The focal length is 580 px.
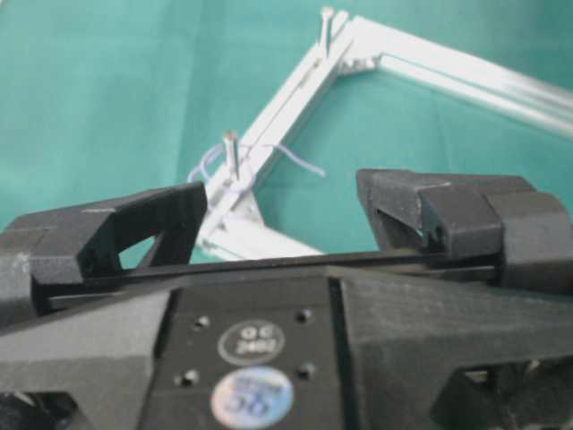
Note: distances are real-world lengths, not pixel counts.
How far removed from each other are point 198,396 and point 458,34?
547 mm

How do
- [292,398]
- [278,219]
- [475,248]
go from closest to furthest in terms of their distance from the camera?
1. [292,398]
2. [475,248]
3. [278,219]

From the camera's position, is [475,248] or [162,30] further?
[162,30]

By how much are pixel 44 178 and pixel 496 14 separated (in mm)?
447

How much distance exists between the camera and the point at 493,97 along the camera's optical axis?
0.506 m

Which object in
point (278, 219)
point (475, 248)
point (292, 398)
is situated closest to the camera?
point (292, 398)

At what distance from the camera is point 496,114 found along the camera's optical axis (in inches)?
20.03

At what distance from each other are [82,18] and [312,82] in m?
0.240

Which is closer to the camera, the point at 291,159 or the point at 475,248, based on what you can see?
the point at 475,248

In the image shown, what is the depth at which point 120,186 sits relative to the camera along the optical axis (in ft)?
1.522

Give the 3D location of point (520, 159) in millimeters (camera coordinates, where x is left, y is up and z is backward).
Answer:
(-198, 54, -485)

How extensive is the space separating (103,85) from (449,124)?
308 mm

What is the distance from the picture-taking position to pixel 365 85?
0.522m

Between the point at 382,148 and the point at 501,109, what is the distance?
111 millimetres

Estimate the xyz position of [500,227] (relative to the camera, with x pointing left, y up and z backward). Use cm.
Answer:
(-4.5, -0.1, -12.0)

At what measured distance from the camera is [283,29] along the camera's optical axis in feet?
1.825

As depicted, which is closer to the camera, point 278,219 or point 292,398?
point 292,398

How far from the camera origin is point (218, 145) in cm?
48.1

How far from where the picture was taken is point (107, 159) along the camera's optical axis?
48.0cm

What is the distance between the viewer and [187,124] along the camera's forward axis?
0.500 meters

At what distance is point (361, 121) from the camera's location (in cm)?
50.6

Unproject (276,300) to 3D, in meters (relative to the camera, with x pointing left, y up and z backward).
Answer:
(0.001, -0.013, -0.097)
